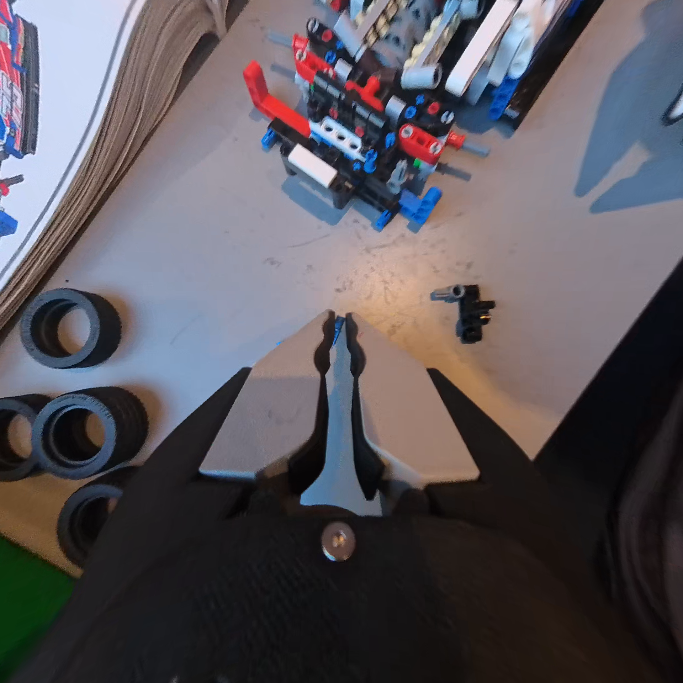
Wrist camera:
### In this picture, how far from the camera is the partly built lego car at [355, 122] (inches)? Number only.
5

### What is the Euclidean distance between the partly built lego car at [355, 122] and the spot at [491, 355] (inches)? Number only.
6

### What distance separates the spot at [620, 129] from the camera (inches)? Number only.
7

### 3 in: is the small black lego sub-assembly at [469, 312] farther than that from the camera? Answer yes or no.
Yes

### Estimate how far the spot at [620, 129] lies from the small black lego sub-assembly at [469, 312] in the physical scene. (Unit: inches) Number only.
6

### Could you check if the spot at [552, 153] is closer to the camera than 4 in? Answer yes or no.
No

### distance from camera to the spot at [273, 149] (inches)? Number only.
7

